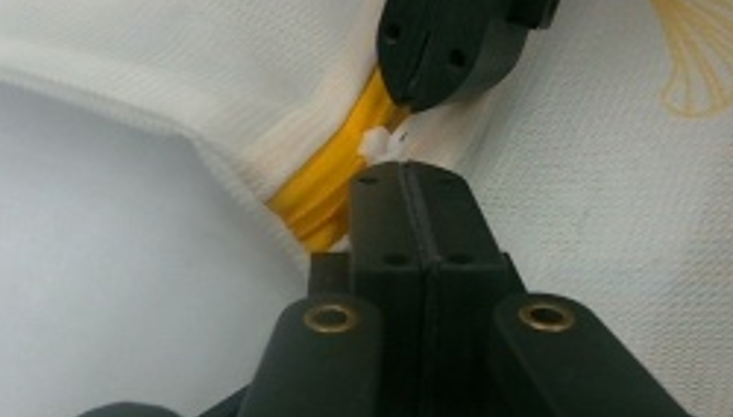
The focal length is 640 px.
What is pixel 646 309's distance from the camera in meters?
0.106

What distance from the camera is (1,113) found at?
0.130 meters

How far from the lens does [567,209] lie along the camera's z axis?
116mm

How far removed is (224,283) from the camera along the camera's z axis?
0.111 m

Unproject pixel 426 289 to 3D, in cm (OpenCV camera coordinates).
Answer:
(0.6, 0.8, 6.4)

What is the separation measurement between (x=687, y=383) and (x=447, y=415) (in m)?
0.048

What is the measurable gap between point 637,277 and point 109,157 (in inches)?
3.95

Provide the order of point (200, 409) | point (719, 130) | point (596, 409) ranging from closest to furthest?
point (596, 409) → point (200, 409) → point (719, 130)

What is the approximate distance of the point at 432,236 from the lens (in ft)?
0.232

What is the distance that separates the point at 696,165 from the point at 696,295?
0.025 meters

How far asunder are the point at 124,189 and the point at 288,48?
0.136 feet

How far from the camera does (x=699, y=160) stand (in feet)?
0.388

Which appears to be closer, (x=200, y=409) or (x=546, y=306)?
(x=546, y=306)

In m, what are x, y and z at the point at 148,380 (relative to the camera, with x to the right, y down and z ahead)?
(-0.036, 0.028, 0.103)

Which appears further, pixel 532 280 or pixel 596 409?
pixel 532 280

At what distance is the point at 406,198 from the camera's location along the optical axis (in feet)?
0.268

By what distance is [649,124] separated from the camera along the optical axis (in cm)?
12.2

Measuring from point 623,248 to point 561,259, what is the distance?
1.3cm

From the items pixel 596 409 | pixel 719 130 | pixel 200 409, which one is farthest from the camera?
pixel 719 130

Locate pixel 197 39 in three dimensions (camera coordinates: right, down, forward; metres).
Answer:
(-0.034, -0.034, 0.130)

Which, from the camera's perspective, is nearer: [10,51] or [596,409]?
[596,409]

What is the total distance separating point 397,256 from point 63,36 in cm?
10.0

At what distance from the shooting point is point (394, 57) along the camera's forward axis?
99 mm
